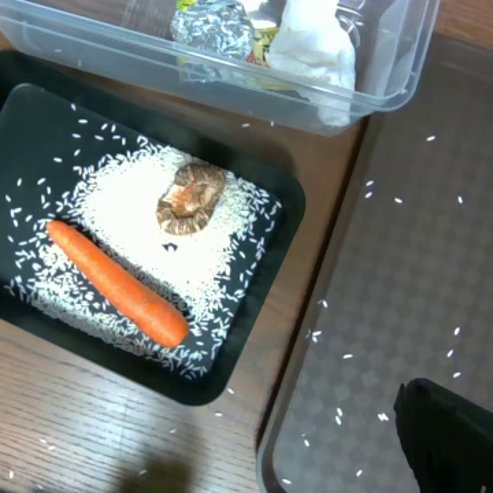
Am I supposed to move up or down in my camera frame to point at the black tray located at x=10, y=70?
up
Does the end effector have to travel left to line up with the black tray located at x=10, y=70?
yes
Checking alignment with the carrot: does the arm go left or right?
left
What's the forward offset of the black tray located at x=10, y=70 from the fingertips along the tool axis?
around 31.9 centimetres
